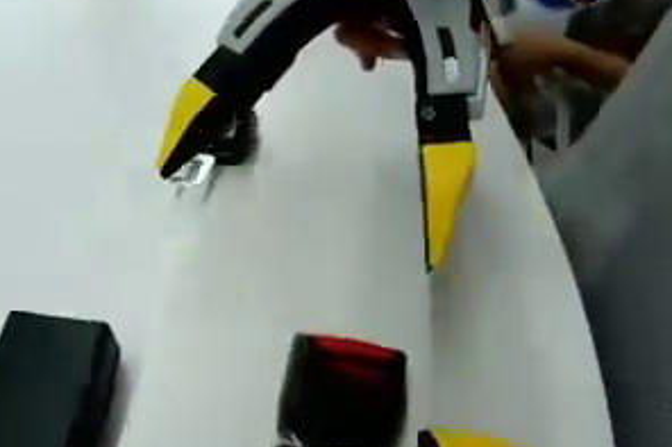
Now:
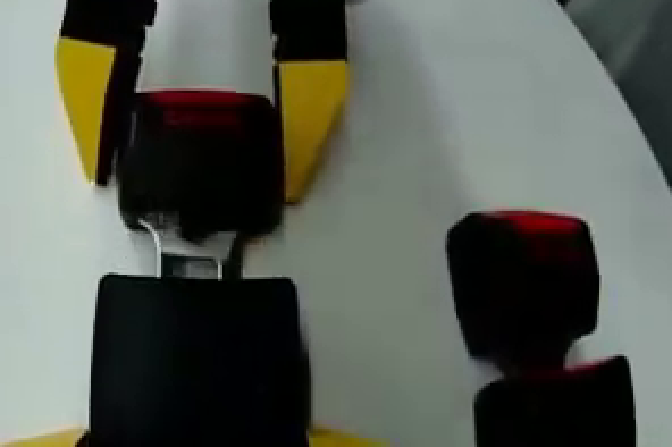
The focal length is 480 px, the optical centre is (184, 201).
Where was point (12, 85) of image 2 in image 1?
[67, 188]
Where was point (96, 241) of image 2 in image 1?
[75, 292]
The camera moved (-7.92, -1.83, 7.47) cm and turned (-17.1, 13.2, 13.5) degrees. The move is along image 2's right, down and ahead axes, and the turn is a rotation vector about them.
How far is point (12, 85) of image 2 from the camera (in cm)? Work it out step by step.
Same point in image 1: (67, 188)
Lens distortion: too large to triangulate
Estimated depth ≈ 19.8 cm
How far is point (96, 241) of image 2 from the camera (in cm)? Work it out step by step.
Same point in image 1: (75, 292)
Lens distortion: small
Without the rotation = (75, 292) rotated by (17.1, -13.2, -13.5) degrees = (-37, 188)
Parallax in x = -37 - 96 = -133 px
Pixels from centre = -37 - 184 = -221 px
Depth = (focal length · move right - pixels from centre · move ahead) / parallax = (480 · (-7.92) - (-221) · 7.47) / (-133) = (-3801.6 - (-1650.87)) / (-133) = -2150.73 / (-133) = 16.2 cm
